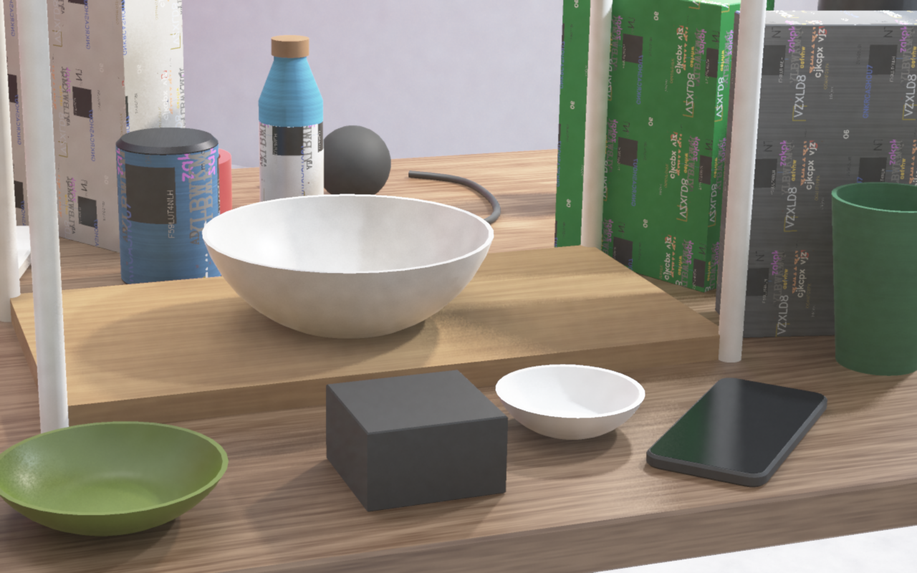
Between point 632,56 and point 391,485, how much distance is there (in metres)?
0.502

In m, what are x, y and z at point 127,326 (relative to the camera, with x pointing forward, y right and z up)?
(1.154, -0.218, -0.027)

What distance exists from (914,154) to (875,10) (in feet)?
0.428

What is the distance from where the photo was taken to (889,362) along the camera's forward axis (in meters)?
1.137

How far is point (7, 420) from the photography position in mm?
1039

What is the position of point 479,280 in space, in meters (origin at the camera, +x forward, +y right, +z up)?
(1.268, 0.015, 0.004)

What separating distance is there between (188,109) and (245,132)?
0.190m

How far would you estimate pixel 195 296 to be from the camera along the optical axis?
1.218 m

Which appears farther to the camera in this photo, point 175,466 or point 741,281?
point 741,281

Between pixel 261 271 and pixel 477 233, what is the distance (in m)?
0.173

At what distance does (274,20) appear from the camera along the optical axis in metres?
4.450

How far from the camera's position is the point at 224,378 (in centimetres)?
106.5

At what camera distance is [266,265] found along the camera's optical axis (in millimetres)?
1084

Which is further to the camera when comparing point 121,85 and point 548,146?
point 548,146

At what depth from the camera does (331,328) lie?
1.113m

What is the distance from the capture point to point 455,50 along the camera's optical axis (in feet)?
13.826

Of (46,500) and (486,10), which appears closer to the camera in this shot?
(46,500)
